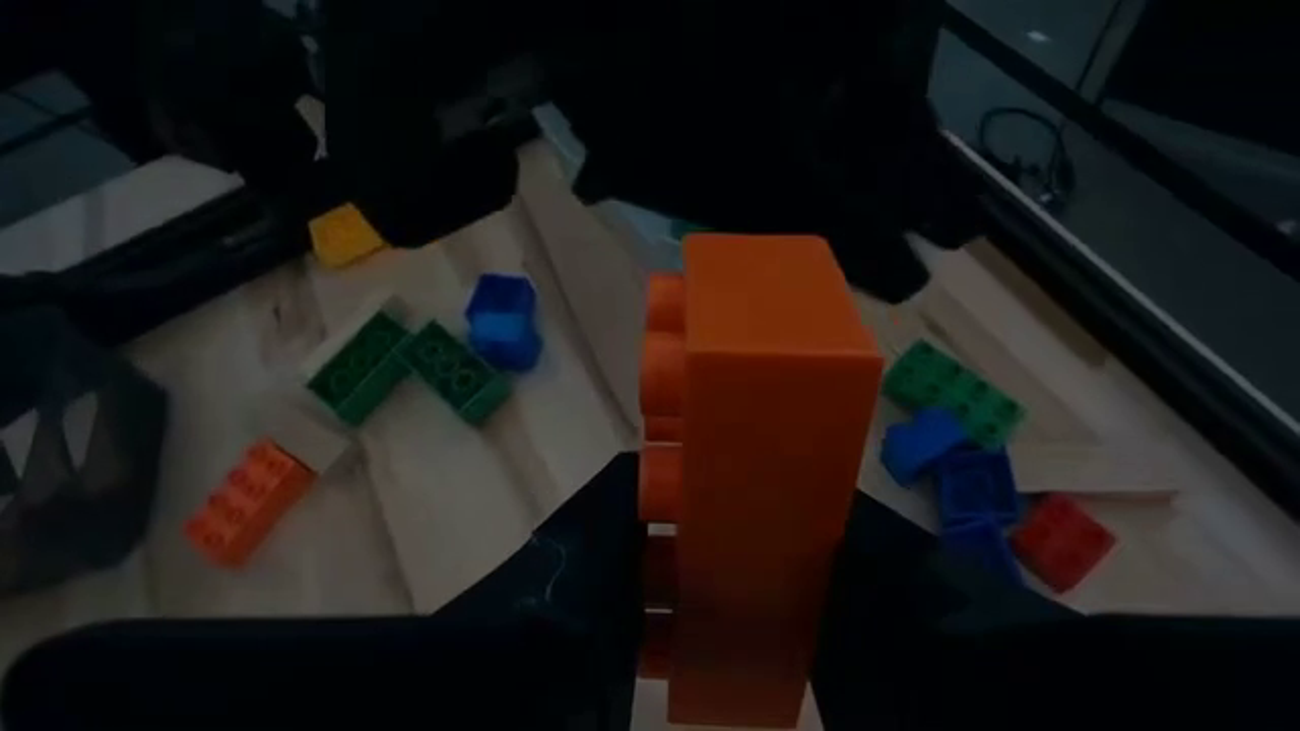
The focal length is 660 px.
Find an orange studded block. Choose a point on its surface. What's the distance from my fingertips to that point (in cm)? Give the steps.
Where the fingertips would meet: pixel (718, 480), depth: about 10.9 cm
Orange studded block: pixel (265, 486), depth: about 36.7 cm
Forward = object depth - fingertip depth = 36.7 - 10.9 = 25.8 cm
Right of the fingertips: about -22.9 cm
Down from the fingertips: about 4.8 cm
Straight-line distance = sqrt(forward^2 + right^2 + down^2) = sqrt(25.8^2 + (-22.9)^2 + 4.8^2) = 34.8 cm
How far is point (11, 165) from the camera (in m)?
1.566
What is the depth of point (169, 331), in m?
0.460
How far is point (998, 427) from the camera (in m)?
0.318
